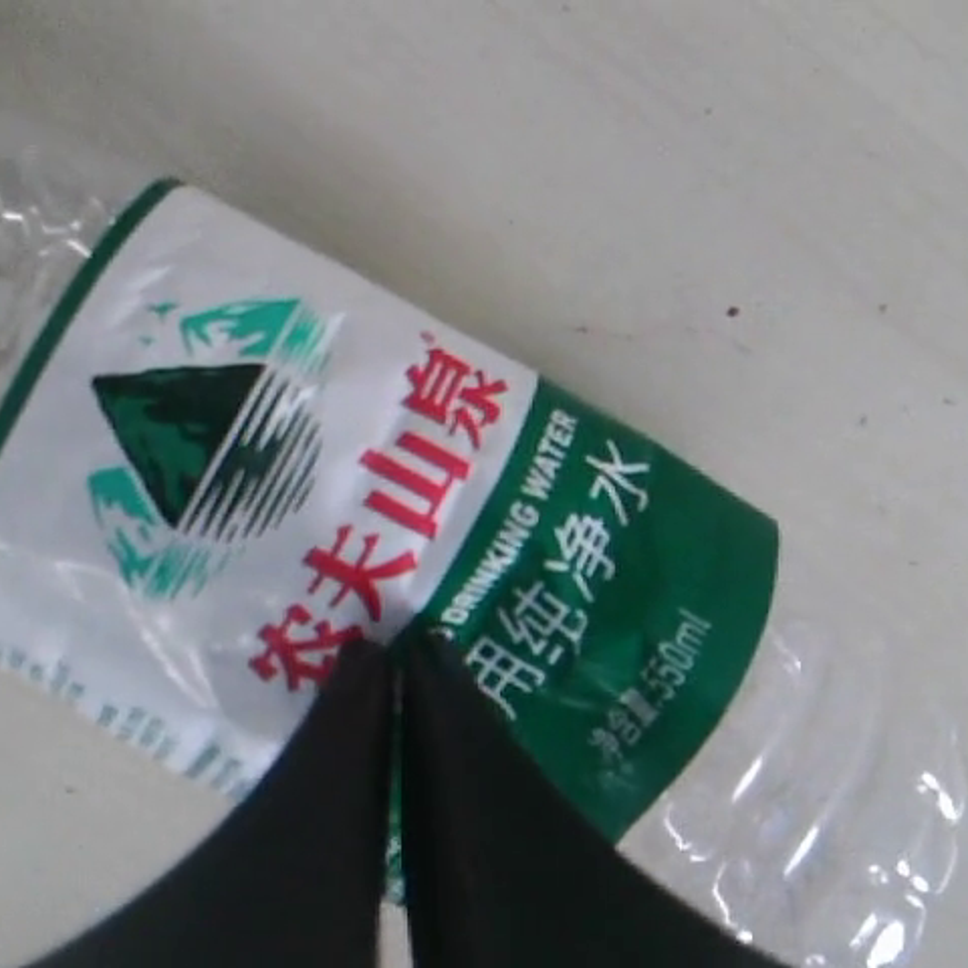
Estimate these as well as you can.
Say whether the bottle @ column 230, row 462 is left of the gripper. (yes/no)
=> Yes.
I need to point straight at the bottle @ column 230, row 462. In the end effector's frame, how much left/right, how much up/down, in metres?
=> Left 0.021 m, up 0.029 m.
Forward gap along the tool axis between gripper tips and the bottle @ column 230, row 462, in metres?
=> About 0.008 m.
